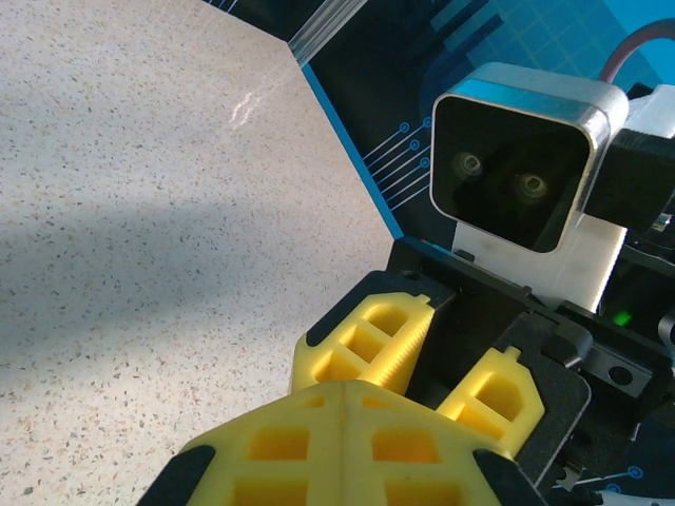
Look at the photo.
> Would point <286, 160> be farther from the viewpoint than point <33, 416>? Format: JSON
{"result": true}
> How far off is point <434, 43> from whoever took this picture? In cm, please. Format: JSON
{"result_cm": 67.2}
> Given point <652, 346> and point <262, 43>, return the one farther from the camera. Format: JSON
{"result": "point <262, 43>"}
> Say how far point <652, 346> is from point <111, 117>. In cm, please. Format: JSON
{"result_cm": 40.6}
